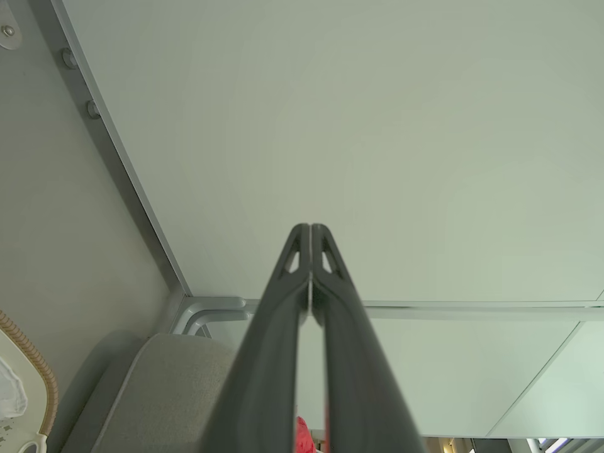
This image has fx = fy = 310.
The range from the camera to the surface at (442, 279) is 78.5 cm.
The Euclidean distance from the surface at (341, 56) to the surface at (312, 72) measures 5.4 cm.
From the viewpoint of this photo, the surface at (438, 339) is 91.6 cm away.
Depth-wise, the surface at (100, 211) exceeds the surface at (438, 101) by 14.6 cm.
